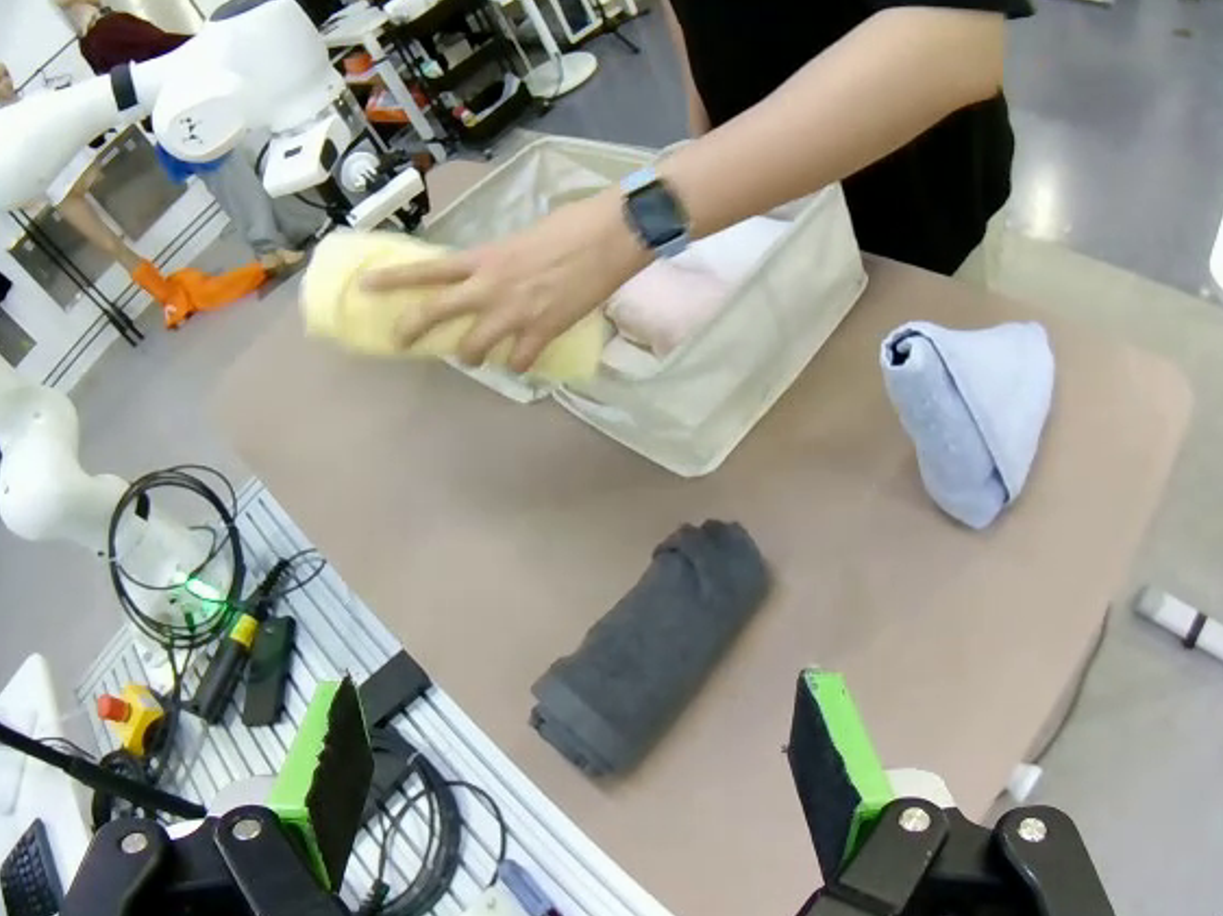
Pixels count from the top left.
The dark grey rolled towel width (inches)? 3.4
What's your best estimate of how long the dark grey rolled towel is (inches)? 8.2
